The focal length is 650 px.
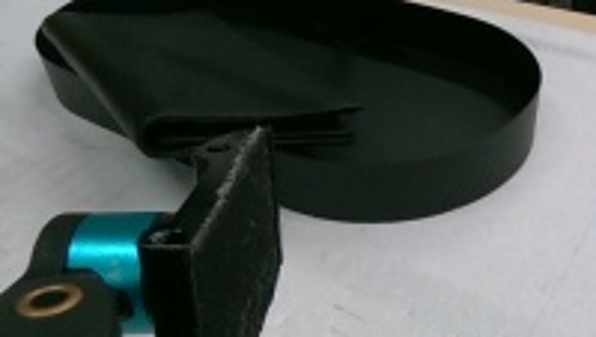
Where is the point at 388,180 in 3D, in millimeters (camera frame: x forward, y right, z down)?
(252, 36, 5)

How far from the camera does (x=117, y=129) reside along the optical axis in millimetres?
345

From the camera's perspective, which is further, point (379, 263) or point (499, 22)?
point (499, 22)

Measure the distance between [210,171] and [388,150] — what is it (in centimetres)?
21.7

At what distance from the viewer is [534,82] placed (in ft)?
0.958

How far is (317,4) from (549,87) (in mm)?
157

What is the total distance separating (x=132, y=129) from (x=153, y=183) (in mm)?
62

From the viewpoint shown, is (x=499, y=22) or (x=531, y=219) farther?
(x=499, y=22)

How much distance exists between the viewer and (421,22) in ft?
1.220

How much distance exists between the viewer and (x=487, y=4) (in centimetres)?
48.3

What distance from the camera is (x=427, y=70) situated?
367 millimetres

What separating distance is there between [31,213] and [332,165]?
0.454 feet

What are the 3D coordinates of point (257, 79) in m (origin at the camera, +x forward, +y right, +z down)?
(0.299, -0.017, -0.040)

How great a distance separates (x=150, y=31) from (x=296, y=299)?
0.628 feet

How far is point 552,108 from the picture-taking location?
32.1cm

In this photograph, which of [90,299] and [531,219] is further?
[531,219]

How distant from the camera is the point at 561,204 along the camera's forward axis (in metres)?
0.260

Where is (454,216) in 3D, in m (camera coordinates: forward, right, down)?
(0.263, 0.065, 0.020)

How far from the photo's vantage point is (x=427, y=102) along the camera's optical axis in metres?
0.340

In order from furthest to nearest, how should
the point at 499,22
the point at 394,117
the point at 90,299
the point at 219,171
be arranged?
the point at 499,22 > the point at 394,117 > the point at 219,171 > the point at 90,299

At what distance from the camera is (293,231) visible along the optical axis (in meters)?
0.268

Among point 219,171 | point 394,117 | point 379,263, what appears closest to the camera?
point 219,171

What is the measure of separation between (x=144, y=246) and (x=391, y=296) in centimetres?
16.3
